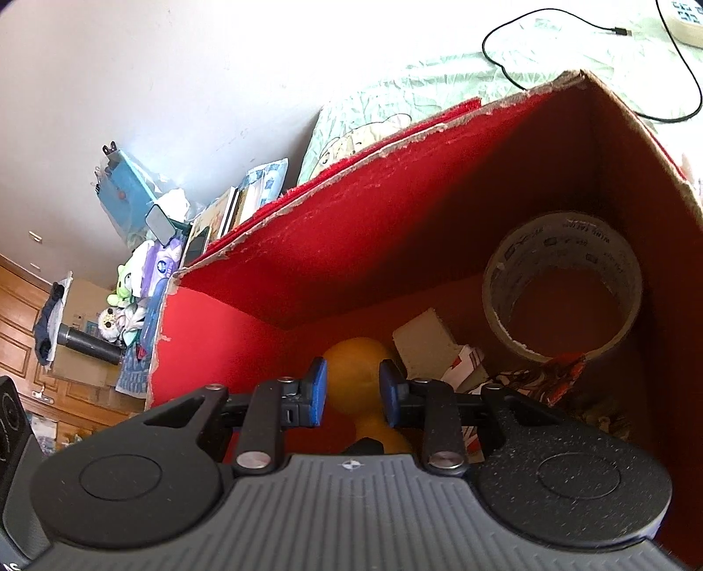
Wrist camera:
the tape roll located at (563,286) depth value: 17 cm
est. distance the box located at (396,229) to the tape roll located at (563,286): 11 cm
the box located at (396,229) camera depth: 18 cm
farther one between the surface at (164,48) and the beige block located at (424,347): the surface at (164,48)
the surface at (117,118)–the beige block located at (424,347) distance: 75 cm
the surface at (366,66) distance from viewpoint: 43 cm
